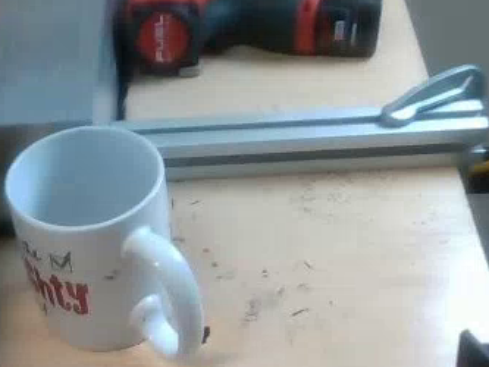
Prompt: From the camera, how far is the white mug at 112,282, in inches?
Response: It's about 17.6 inches away.

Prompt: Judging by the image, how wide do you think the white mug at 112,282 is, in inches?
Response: Approximately 3.0 inches.

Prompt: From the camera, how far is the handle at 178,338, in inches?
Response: It's 17.6 inches away.

